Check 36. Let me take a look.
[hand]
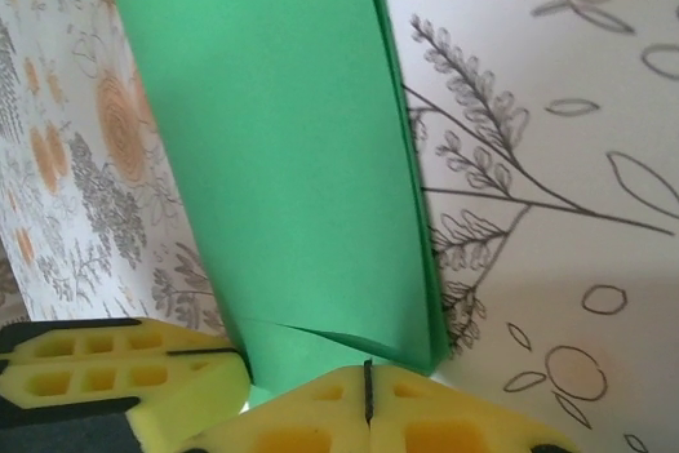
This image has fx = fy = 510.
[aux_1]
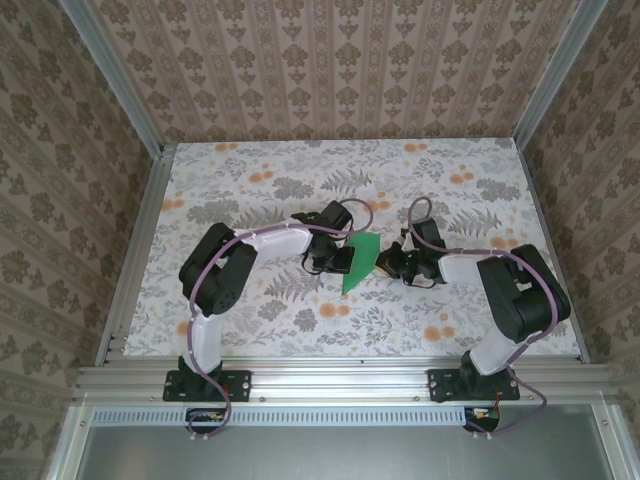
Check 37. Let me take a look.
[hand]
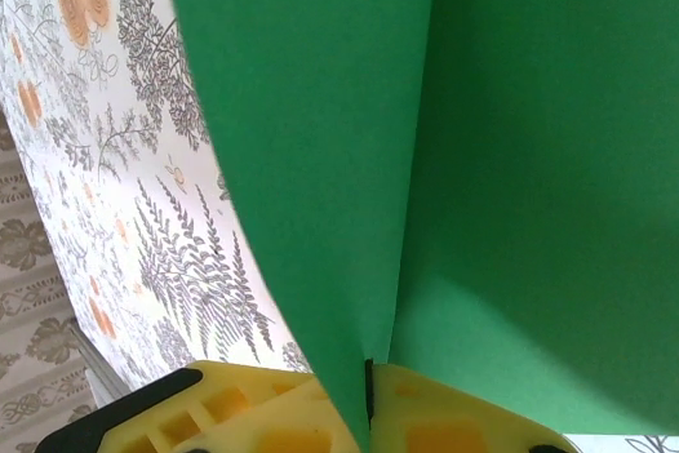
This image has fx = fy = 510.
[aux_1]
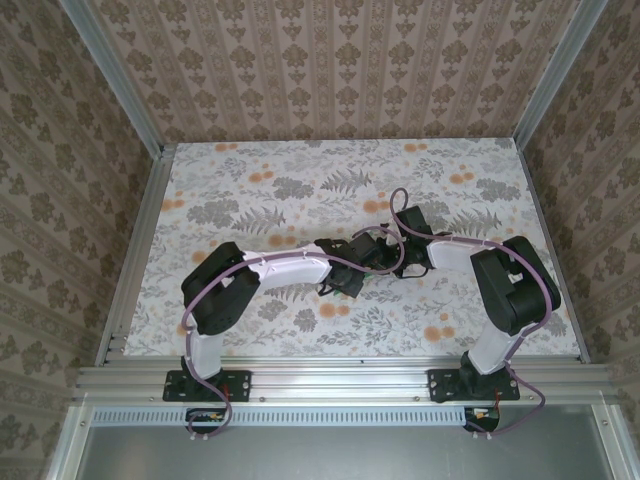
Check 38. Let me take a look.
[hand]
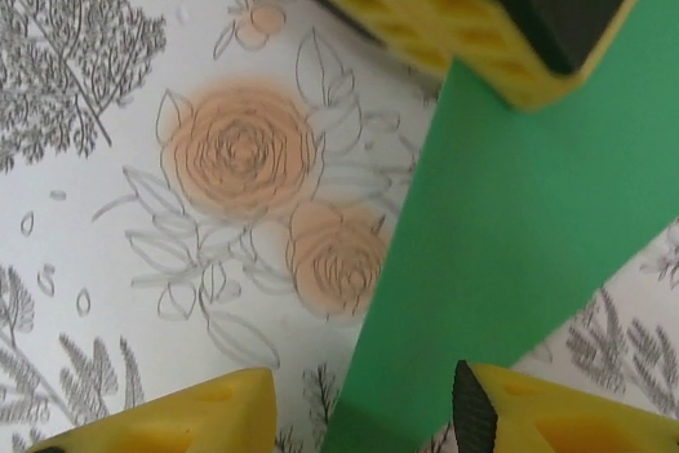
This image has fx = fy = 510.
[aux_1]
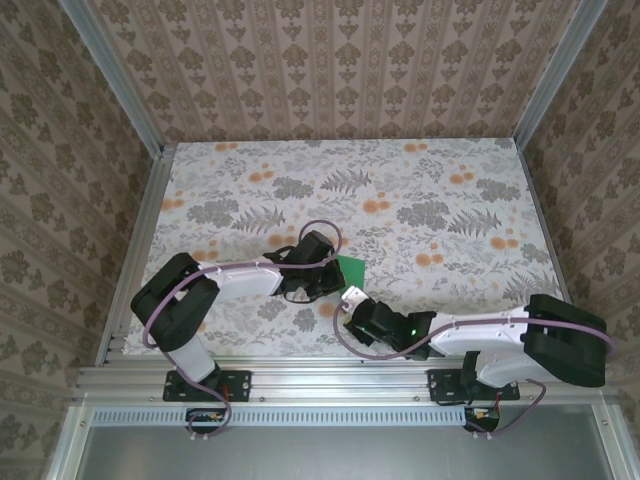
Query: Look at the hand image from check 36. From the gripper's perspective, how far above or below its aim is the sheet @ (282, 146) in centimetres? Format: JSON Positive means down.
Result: {"down_cm": -3.6}
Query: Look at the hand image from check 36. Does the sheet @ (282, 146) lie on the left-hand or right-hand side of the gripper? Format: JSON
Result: {"answer": "left"}
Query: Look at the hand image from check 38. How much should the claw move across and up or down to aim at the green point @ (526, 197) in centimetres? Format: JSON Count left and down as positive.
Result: {"left_cm": -4.1, "down_cm": -1.8}
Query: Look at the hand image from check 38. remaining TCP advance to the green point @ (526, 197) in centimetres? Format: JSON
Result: {"answer_cm": 4.5}
